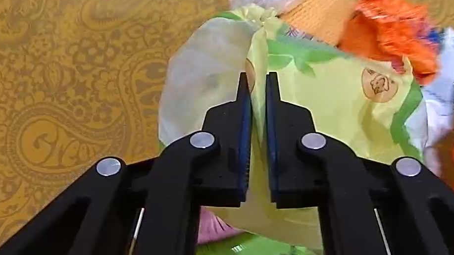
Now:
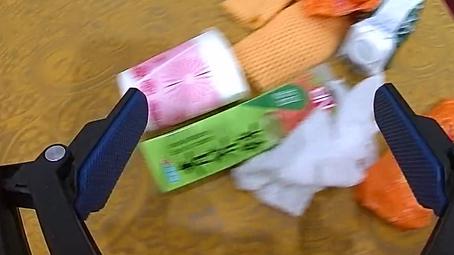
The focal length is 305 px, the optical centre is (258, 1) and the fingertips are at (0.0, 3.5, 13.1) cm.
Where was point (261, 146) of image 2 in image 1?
out of view
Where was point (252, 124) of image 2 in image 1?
[290, 247]
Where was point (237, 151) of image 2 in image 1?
out of view
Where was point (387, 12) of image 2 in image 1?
[442, 73]
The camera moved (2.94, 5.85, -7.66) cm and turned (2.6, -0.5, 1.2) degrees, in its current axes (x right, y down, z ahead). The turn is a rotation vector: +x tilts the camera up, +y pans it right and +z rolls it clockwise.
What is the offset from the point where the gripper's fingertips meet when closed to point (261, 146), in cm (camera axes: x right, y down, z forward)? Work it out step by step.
Match in image 1: out of view, so can't triangulate
Depth ≈ 20.0 cm
Right of the camera ≈ 0.2 cm
Down from the camera ≈ 10.4 cm
From the fingertips = (right, down, depth) − fingertips = (0.2, 10.4, 20.0) − (0.0, 3.5, 13.1) = (0.2, 6.9, 6.9) cm
If I closed now, would that point be between the fingertips? no
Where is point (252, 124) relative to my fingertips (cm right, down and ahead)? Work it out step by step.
Match in image 1: (290, 247)
Lens distortion: too large to triangulate
Depth ≈ 20.5 cm
Right of the camera ≈ -0.5 cm
Down from the camera ≈ 8.8 cm
From the fingertips = (right, down, depth) − fingertips = (-0.5, 8.8, 20.5) − (0.0, 3.5, 13.1) = (-0.5, 5.3, 7.4) cm
If I closed now, would that point be between the fingertips? no
